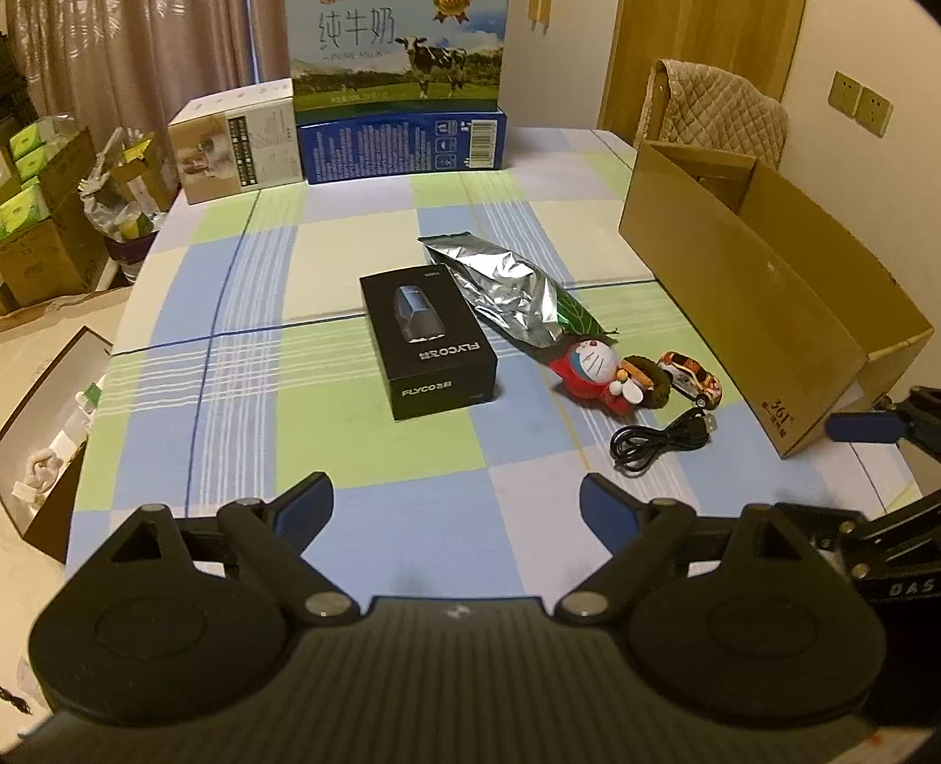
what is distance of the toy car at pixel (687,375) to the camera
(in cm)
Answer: It's 33.5 cm away.
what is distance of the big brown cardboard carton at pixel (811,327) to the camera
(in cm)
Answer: It's 24.9 cm away.
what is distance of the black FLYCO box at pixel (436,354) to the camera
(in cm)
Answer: It's 30.7 cm away.
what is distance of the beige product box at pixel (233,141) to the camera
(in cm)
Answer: It's 47.0 cm away.
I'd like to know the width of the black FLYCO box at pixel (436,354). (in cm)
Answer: Somewhere near 7.8 cm.
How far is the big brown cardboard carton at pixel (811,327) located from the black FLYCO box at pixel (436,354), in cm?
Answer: I'd say 28.7 cm.
